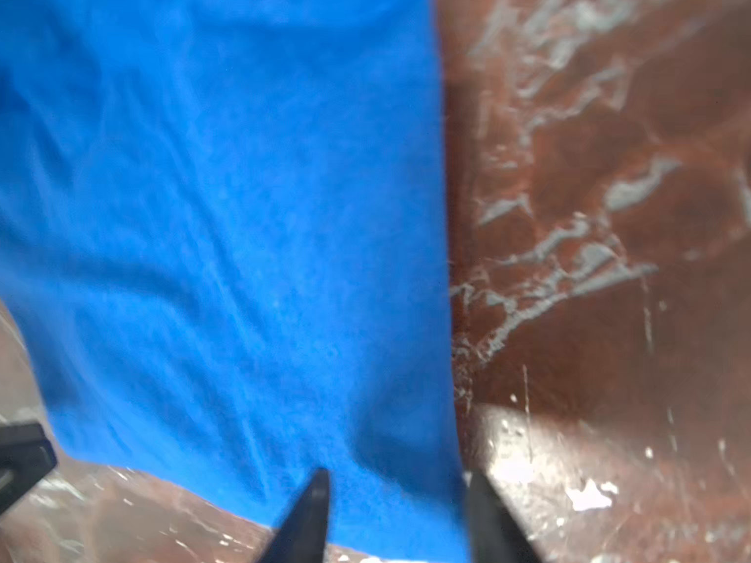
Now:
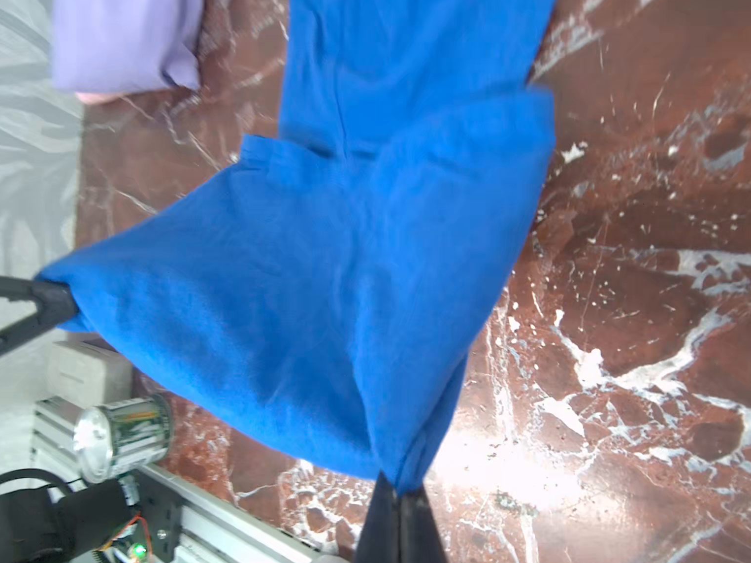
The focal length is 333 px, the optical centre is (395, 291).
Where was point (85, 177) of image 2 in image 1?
out of view
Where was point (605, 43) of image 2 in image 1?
[656, 293]
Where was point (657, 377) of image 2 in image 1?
out of view
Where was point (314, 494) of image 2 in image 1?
out of view
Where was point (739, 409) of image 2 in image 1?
out of view
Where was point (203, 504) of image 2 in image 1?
out of view
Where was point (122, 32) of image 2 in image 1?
out of view
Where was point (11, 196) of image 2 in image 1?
out of view
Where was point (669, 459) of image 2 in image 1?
out of view
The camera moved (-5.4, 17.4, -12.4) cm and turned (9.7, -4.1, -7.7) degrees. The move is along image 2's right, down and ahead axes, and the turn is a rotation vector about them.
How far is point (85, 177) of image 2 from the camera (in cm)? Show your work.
In image 1: out of view, so can't triangulate
Depth ≈ 51.9 cm
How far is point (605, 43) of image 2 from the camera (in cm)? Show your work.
In image 1: (656, 293)
Lens distortion: small, but non-square pixels can throw off triangulation
Depth ≈ 21.0 cm
